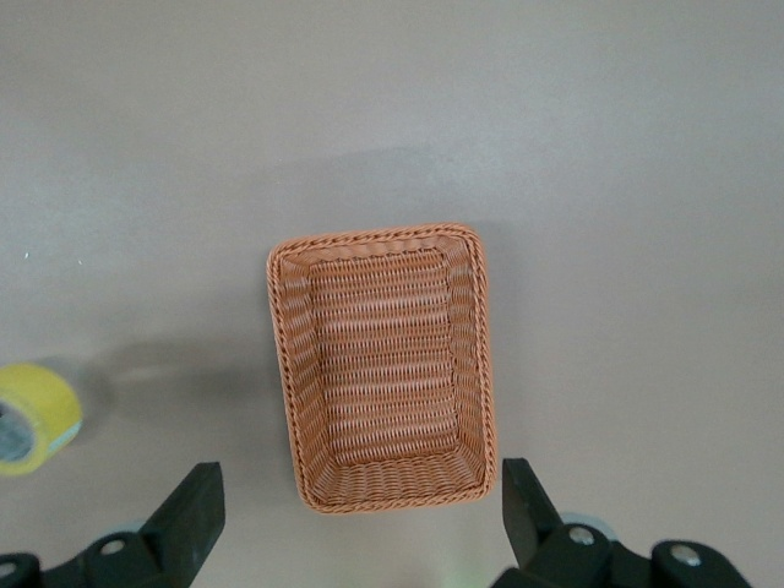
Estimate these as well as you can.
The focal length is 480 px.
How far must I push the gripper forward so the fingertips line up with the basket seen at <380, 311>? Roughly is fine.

~0.43 m.

